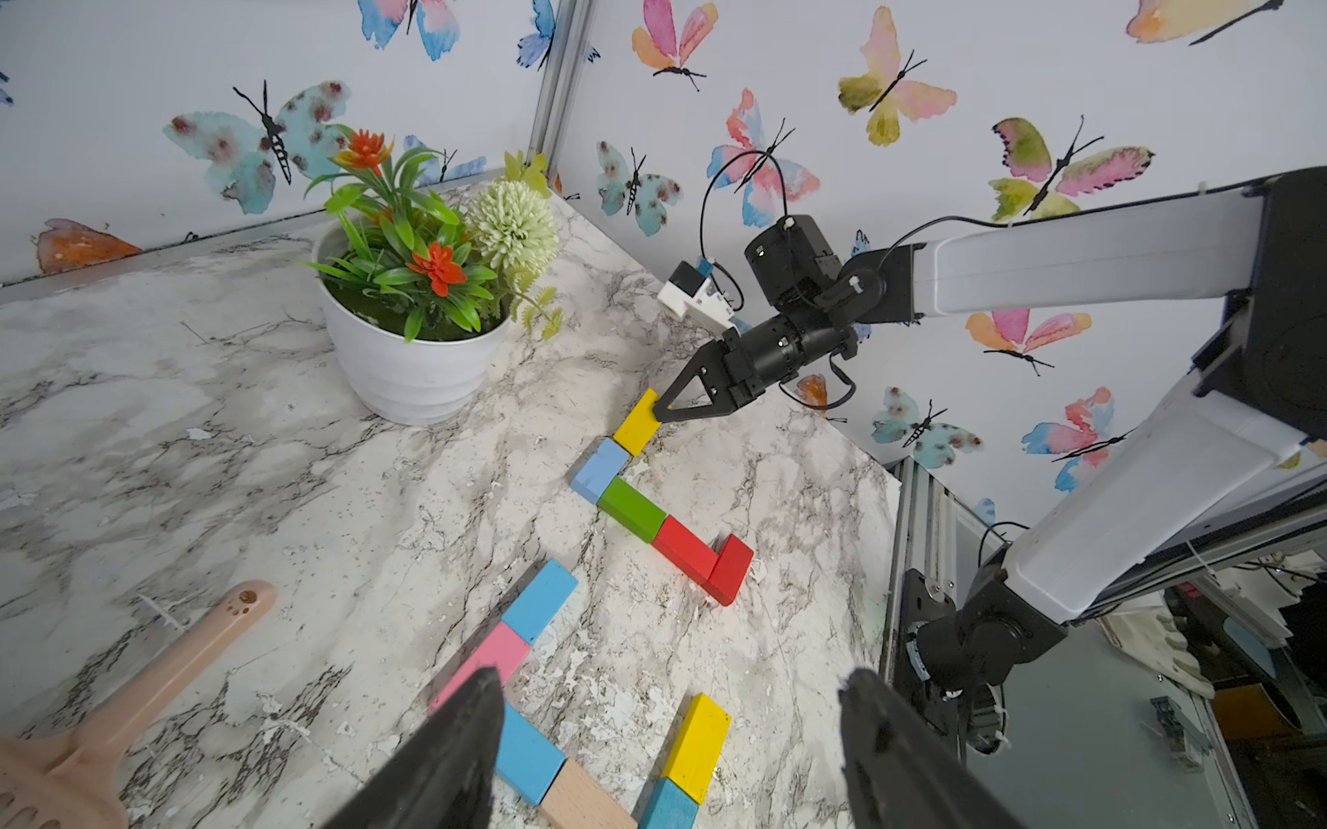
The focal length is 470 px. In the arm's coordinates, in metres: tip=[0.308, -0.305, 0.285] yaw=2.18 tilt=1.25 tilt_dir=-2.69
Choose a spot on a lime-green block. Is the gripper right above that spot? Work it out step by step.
Lime-green block: pixel (624, 502)
Spot straight below the gripper: (475, 815)
Error right in the picture ≈ 0.073 m
Error up in the picture ≈ 0.213 m
Picture right, in the arm's axes = (cos(yaw), sin(yaw)) = (cos(2.18), sin(2.18)) = (-0.572, 0.820)
Picture up, in the arm's axes = (-sin(yaw), cos(yaw)) = (-0.820, -0.572)
Move = error right · picture right + error up · picture up = 0.073 · (-0.572, 0.820) + 0.213 · (-0.820, -0.572) = (-0.216, -0.062) m
Target = tip + move = (0.308, -0.305) + (-0.216, -0.062) = (0.092, -0.367) m
Length of the move = √((-0.216)² + (-0.062)²) = 0.225 m
Lined up (within 0.02 m)? 0.225 ≥ 0.02, so no
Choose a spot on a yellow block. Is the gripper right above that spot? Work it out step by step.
Yellow block: pixel (697, 747)
Spot straight below the gripper: (475, 815)
Error right in the picture ≈ 0.144 m
Error up in the picture ≈ 0.041 m
Picture right, in the arm's axes = (cos(yaw), sin(yaw)) = (cos(2.18), sin(2.18)) = (-0.572, 0.820)
Picture up, in the arm's axes = (-sin(yaw), cos(yaw)) = (-0.820, -0.572)
Move = error right · picture right + error up · picture up = 0.144 · (-0.572, 0.820) + 0.041 · (-0.820, -0.572) = (-0.116, 0.095) m
Target = tip + move = (0.308, -0.305) + (-0.116, 0.095) = (0.192, -0.210) m
Length of the move = √((-0.116)² + 0.095²) = 0.150 m
Lined up (within 0.02 m)? 0.150 ≥ 0.02, so no
